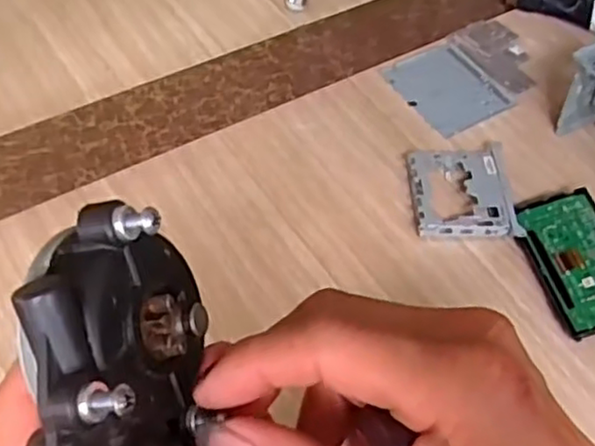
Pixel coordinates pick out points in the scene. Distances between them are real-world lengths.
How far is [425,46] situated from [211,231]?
505 millimetres

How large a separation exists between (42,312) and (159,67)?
1.016 meters

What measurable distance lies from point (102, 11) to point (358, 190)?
550mm

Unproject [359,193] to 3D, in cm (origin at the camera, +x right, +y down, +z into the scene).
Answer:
(9.0, -4.3, 100.3)

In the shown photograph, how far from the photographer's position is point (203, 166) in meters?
1.016

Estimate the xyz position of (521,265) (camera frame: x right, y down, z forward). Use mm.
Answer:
(300, 57, 915)

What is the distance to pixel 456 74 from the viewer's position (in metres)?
1.133

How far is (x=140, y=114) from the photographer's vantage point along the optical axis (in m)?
1.083

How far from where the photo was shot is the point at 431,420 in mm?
180

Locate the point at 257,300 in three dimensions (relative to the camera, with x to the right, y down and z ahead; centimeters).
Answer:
(-4.9, 9.7, 88.3)

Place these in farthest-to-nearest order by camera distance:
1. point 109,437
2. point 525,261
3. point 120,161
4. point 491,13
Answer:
point 491,13 > point 120,161 > point 525,261 > point 109,437

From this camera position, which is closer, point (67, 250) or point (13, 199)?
point (67, 250)

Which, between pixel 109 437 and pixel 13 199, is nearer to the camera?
pixel 109 437

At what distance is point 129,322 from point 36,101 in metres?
0.988

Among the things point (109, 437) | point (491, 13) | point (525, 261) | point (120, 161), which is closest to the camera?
point (109, 437)

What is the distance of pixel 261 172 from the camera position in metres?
1.022

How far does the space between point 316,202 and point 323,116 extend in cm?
16.7

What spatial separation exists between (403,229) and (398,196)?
0.192ft

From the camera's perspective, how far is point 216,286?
891mm

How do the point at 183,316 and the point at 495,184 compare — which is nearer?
the point at 183,316

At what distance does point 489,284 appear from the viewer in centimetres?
90.5

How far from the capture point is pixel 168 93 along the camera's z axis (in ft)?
3.646

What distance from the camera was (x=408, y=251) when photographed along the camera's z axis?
93.2cm
